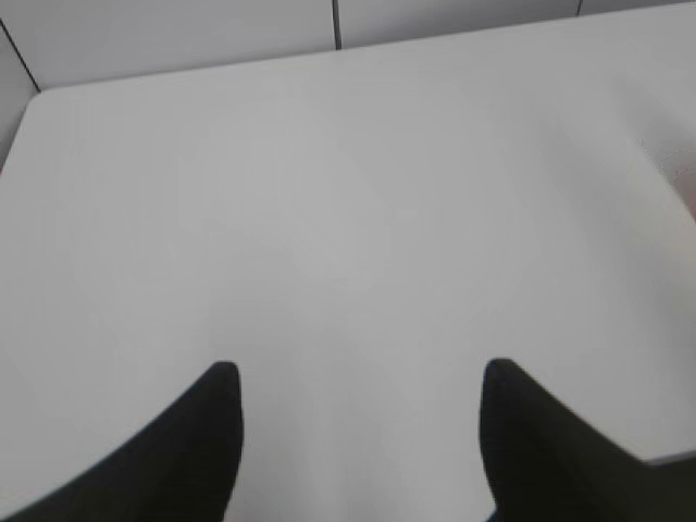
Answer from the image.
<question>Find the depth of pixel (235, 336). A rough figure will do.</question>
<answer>Somewhere near 17in.</answer>
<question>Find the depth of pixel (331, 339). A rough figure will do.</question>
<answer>Somewhere near 16in.</answer>
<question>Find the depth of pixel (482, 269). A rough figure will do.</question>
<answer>Somewhere near 18in.</answer>
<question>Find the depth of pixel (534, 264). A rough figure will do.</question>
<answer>Somewhere near 18in.</answer>
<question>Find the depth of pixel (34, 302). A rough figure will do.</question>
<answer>Somewhere near 18in.</answer>
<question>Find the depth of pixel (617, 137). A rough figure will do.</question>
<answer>Somewhere near 22in.</answer>
